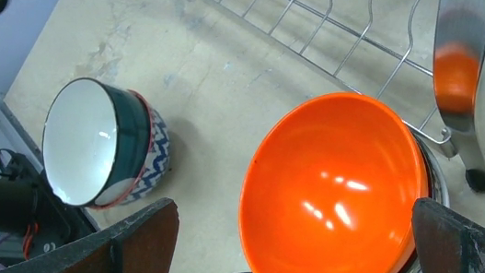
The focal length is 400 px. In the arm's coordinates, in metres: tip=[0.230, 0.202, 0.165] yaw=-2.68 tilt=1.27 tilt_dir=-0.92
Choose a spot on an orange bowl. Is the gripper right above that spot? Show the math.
Orange bowl: at (336, 176)
Going straight down, the gripper lands at: (369, 232)
Offset right in the image ≈ -0.021 m
Offset up in the image ≈ 0.036 m
Image right, in the arm's axes = (cos(yaw), sin(yaw)) = (cos(-2.68), sin(-2.68)) = (-0.895, -0.445)
Image up, in the arm's axes = (-sin(yaw), cos(yaw)) = (0.445, -0.895)
Move = offset right · image right + offset up · image up = -0.021 · (-0.895, -0.445) + 0.036 · (0.445, -0.895) = (0.035, -0.023) m
New position = tip + move = (0.230, 0.202) + (0.035, -0.023) = (0.265, 0.179) m
Distance to move = √(0.035² + (-0.023)²) = 0.042 m
Lined up (within 0.02 m)? 0.042 ≥ 0.02, so no
